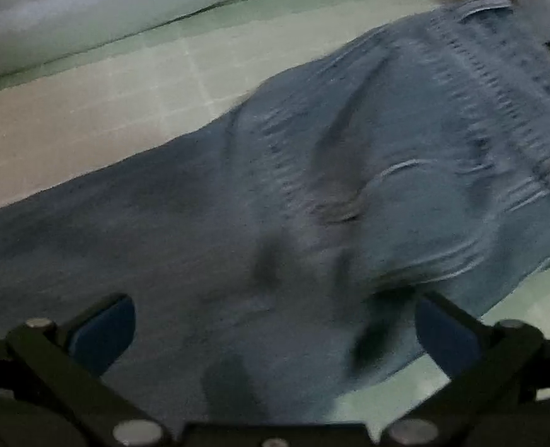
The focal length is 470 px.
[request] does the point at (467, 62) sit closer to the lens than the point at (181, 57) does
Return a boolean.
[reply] true
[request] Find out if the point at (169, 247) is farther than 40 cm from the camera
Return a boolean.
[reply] false
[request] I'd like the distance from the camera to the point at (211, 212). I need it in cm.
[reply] 24.8 cm
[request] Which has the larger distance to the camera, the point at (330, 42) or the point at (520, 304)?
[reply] the point at (330, 42)
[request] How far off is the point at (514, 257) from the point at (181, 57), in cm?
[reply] 34.1 cm
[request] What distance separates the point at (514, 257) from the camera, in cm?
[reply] 20.3 cm
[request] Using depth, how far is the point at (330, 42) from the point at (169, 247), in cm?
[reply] 27.4 cm
